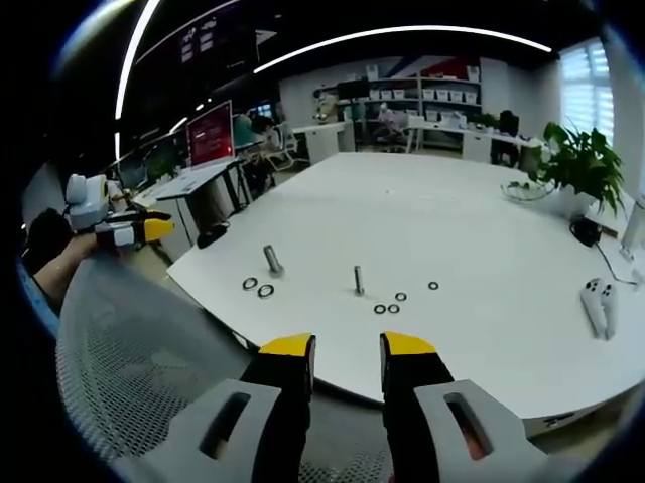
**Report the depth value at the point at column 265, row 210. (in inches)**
~28.1 in

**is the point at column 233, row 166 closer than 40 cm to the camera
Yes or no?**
No

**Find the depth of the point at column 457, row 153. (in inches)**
~151.9 in

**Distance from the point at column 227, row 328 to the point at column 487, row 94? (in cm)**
~592.7 cm

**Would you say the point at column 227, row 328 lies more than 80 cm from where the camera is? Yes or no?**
No

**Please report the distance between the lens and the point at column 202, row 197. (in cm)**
~204.7 cm

